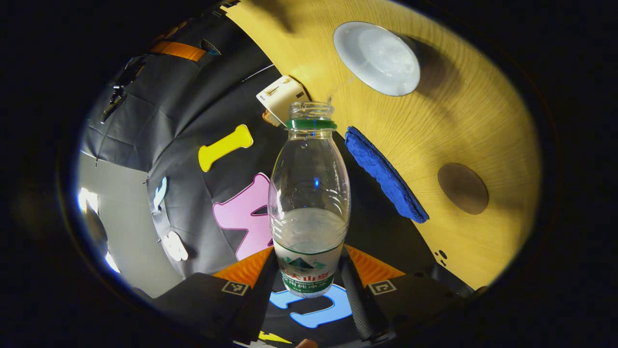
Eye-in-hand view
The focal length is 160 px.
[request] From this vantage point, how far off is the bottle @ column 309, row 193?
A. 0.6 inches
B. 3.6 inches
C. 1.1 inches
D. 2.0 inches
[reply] B.
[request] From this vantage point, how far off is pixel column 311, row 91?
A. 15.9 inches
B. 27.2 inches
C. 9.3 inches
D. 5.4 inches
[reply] A.
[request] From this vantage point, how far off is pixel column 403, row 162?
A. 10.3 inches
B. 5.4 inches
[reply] A.
